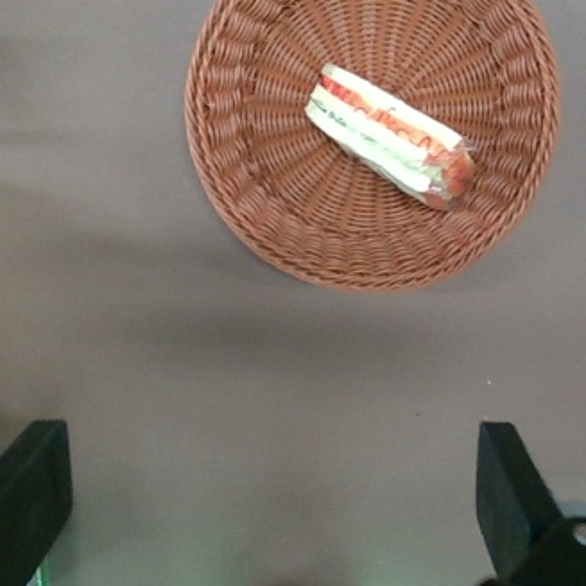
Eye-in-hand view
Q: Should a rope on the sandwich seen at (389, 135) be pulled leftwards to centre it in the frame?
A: yes
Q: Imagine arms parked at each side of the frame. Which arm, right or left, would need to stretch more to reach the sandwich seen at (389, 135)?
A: left
